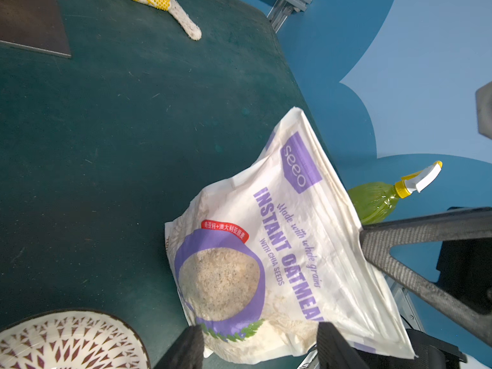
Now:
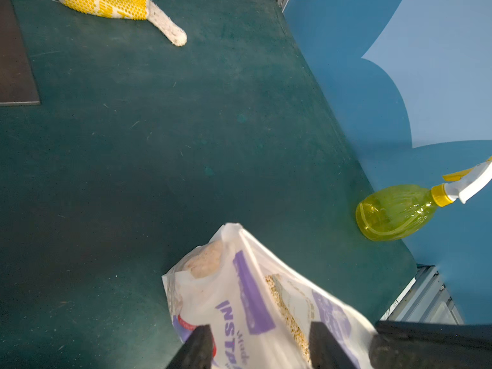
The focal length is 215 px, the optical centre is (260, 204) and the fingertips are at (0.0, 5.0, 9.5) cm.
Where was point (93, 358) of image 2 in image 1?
[115, 295]
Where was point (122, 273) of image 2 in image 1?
[143, 222]
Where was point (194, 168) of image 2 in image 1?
[206, 143]
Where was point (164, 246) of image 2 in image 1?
[178, 204]
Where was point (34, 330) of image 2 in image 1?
[59, 261]
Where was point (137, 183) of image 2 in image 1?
[157, 146]
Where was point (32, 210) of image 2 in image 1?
[60, 150]
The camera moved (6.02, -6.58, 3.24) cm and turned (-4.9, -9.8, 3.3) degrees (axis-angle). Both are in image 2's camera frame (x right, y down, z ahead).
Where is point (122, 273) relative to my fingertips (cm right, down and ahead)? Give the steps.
Same point in image 1: (143, 222)
Lens distortion: small
Without the rotation = (143, 222) rotated by (4.9, 9.8, -3.3) degrees = (188, 208)
Disparity in x = 188 − 122 = 66 px
Pixels from centre = 188 − 260 = -72 px
Depth = (focal length × move right − pixels from centre × move ahead) / disparity = (215 × 6.02 − (-72) × 3.24) / 66 = (1294.3 − (-233.28)) / 66 = 1527.58 / 66 = 23.1 cm
Right of the camera ≈ -14.9 cm
Down from the camera ≈ 6.8 cm
From the fingertips = (right, down, depth) − fingertips = (-14.9, 6.8, 23.1) − (0.0, 5.0, 9.5) = (-14.9, 1.8, 13.6) cm
Between the fingers? no
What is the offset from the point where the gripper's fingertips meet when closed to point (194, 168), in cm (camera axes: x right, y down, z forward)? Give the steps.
Same point in image 1: (206, 143)
Lens distortion: small
Without the rotation = (206, 143) rotated by (4.9, 9.8, -3.3) degrees = (239, 127)
Disparity in x = 239 − 194 = 45 px
Pixels from centre = 239 − 260 = -21 px
Depth = (focal length × move right − pixels from centre × move ahead) / disparity = (215 × 6.02 − (-21) × 3.24) / 45 = (1294.3 − (-68.04)) / 45 = 1362.34 / 45 = 30.3 cm
Right of the camera ≈ -9.3 cm
Down from the camera ≈ -4.8 cm
From the fingertips = (right, down, depth) − fingertips = (-9.3, -4.8, 30.3) − (0.0, 5.0, 9.5) = (-9.3, -9.8, 20.8) cm
Between the fingers? no
